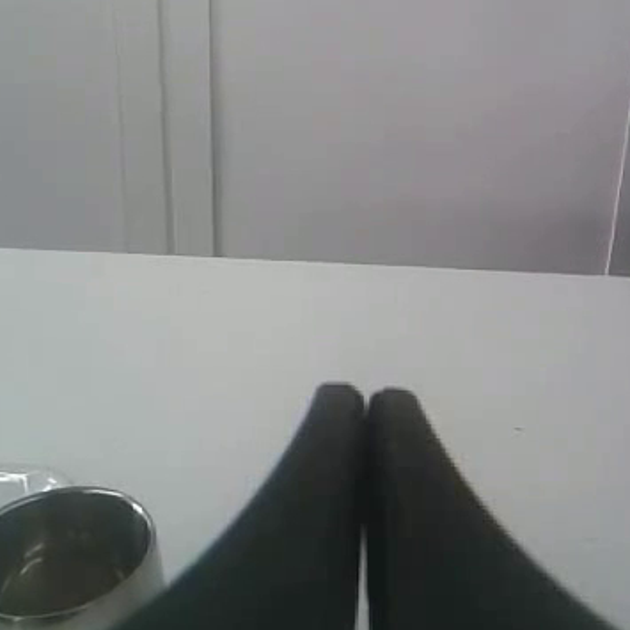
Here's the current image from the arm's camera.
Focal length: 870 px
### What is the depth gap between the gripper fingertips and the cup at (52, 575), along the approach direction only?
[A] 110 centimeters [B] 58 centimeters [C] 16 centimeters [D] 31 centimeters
C

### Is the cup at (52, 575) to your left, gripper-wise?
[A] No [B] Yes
B

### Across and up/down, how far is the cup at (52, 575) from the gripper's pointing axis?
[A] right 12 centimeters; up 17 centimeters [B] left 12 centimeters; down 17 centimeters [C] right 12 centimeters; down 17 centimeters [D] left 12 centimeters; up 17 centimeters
B

